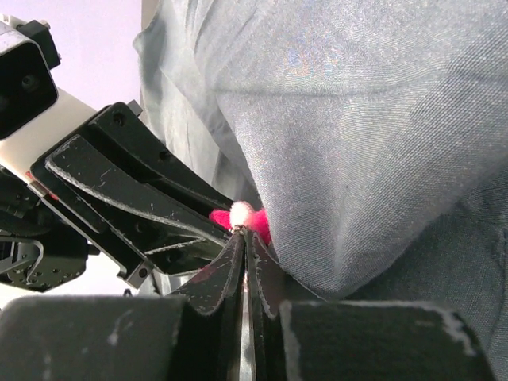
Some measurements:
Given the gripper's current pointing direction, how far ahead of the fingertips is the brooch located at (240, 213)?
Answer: Roughly 11 mm.
